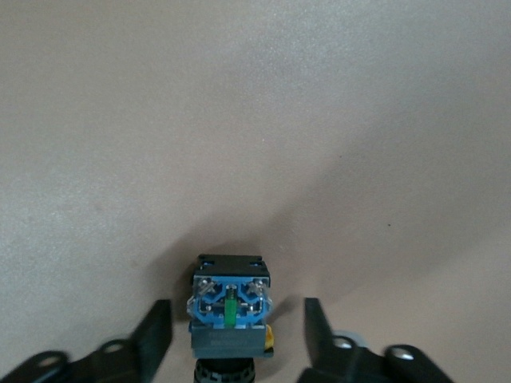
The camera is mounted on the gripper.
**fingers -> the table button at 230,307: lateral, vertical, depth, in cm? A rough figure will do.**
Left 0 cm, up 2 cm and back 3 cm.

